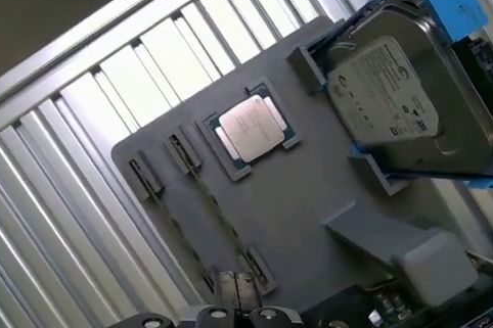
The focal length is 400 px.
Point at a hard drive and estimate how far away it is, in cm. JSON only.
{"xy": [422, 98], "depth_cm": 20.5}
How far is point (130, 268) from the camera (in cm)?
33.7
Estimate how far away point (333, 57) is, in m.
0.268
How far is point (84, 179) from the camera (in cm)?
33.5
